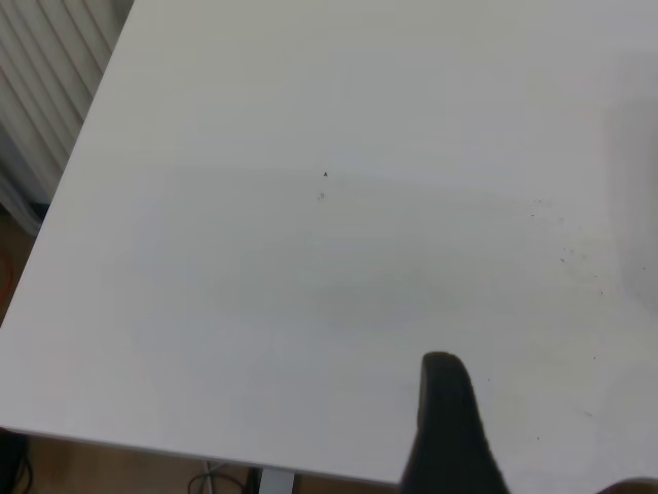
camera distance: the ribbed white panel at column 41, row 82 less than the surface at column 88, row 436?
No.
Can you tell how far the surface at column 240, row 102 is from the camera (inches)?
21in.
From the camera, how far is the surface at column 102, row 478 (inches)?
45in.
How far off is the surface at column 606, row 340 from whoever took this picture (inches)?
17in.
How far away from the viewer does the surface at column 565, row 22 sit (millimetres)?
571mm.
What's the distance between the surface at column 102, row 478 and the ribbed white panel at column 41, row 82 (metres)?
0.69m.
